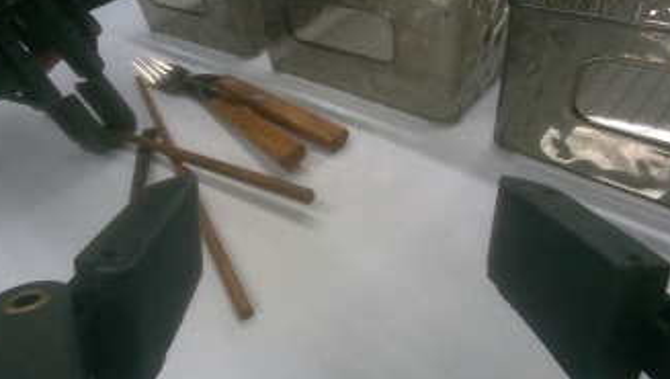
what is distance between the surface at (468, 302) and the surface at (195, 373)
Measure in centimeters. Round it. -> Looks like 11 cm.
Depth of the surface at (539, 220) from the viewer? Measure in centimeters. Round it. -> 8 cm.
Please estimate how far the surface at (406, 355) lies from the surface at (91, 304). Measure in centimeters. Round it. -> Best guess: 13 cm.
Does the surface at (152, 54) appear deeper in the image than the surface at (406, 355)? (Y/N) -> Y
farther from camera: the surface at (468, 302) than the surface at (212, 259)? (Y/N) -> N
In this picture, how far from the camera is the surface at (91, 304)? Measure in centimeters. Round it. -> 6 cm or so.
